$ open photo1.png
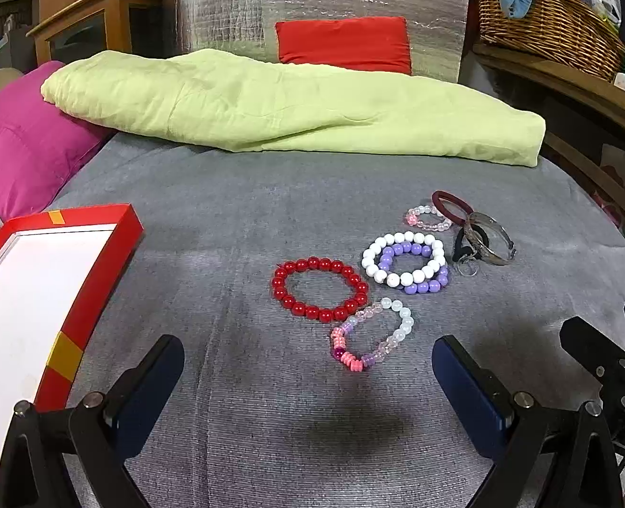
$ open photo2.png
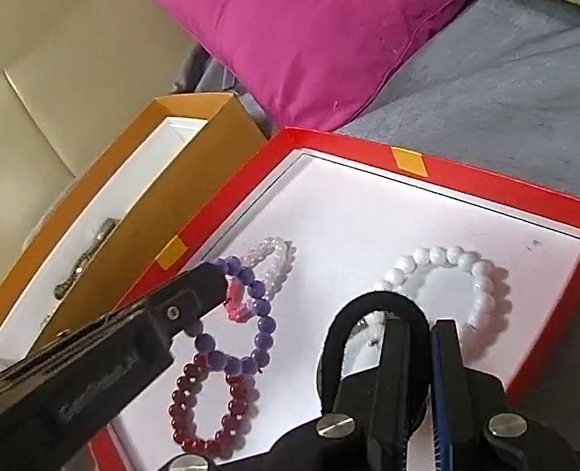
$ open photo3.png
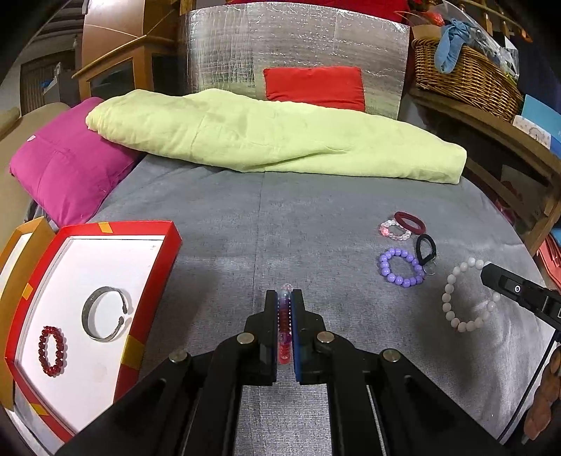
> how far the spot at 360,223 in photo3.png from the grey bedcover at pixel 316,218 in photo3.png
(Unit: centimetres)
Approximately 6.1 centimeters.
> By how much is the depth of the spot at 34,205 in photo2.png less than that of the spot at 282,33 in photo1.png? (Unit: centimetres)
18.7 centimeters.
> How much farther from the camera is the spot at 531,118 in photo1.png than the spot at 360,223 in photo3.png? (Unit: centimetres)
9.7 centimeters.
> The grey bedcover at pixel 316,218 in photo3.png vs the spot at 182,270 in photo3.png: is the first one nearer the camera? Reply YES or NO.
NO.
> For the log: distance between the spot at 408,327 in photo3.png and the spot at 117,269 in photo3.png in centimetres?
Approximately 31.7 centimeters.
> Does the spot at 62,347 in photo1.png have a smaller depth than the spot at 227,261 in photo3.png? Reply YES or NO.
YES.
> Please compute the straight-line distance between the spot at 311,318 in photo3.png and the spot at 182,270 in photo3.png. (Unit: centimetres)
Approximately 17.3 centimeters.
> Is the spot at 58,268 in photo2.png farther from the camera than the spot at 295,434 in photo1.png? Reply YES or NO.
YES.
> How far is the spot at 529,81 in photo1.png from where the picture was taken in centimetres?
Approximately 53.7 centimeters.
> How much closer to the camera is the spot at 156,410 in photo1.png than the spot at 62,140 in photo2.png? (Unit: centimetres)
46.8 centimeters.
